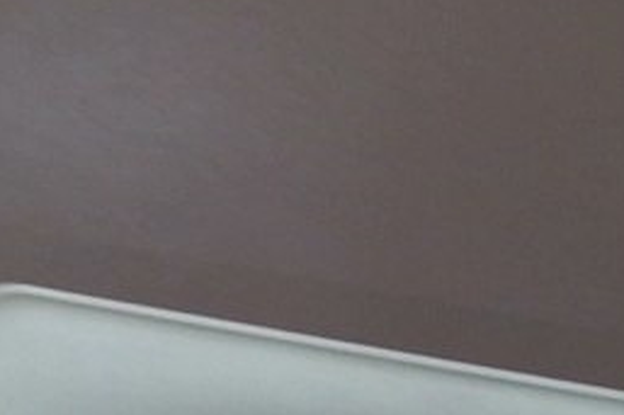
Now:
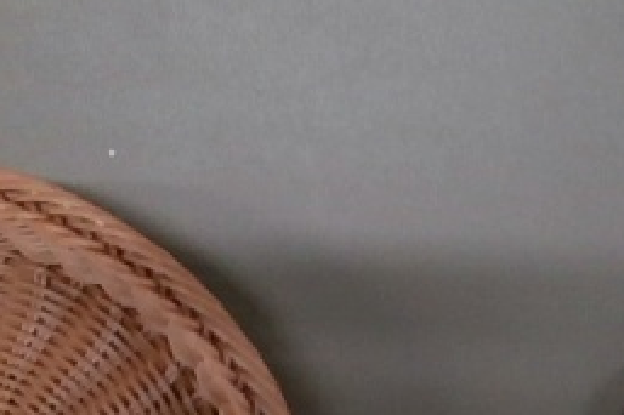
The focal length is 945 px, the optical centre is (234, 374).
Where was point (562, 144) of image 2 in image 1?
out of view
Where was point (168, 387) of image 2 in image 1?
out of view
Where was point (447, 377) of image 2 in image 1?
out of view
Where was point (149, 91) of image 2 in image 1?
out of view
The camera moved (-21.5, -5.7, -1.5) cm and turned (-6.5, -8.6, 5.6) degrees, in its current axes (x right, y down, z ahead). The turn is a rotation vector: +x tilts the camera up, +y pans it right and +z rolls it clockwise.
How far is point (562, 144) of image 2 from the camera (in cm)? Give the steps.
Same point in image 1: out of view, so can't triangulate
Estimated depth ≈ 35.3 cm
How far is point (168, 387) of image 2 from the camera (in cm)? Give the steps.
Same point in image 1: out of view, so can't triangulate
Estimated depth ≈ 38.1 cm
